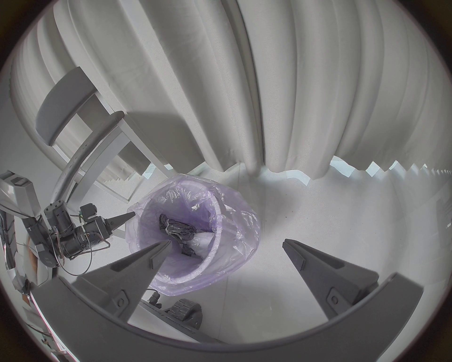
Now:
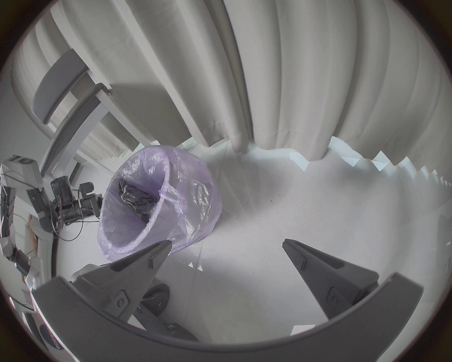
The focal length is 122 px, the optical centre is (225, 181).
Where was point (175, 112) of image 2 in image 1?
[190, 140]
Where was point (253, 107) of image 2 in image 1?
[268, 139]
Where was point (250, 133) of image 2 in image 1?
[262, 157]
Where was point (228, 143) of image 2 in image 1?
[241, 167]
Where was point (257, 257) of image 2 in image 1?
[281, 266]
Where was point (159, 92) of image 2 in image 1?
[176, 122]
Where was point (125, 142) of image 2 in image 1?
[133, 166]
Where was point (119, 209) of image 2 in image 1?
[153, 240]
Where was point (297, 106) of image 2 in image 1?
[305, 137]
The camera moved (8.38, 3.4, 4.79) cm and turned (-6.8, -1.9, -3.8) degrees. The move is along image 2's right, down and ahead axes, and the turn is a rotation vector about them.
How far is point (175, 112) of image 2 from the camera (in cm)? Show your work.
In image 1: (190, 140)
Lens distortion: too large to triangulate
Depth ≈ 44.6 cm
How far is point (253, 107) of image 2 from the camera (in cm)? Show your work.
In image 1: (268, 139)
Lens distortion: too large to triangulate
Depth ≈ 29.9 cm
